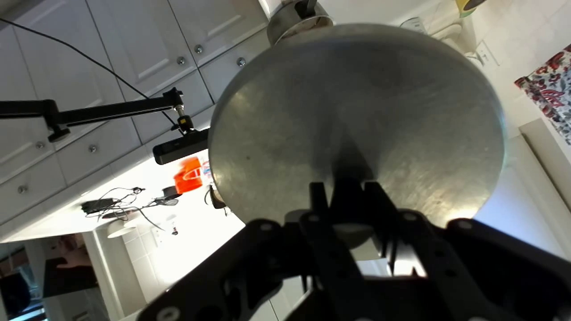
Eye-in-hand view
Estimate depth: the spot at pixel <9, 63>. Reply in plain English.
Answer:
I'd say 131.3 centimeters.
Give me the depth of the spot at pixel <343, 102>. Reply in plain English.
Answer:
About 14.3 centimeters.
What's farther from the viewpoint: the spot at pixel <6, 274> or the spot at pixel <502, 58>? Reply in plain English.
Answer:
Probably the spot at pixel <6, 274>.
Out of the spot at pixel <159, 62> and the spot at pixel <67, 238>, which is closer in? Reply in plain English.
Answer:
The spot at pixel <159, 62> sits closer.
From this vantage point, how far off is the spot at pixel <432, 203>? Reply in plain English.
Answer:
Depth: 17.2 centimeters.
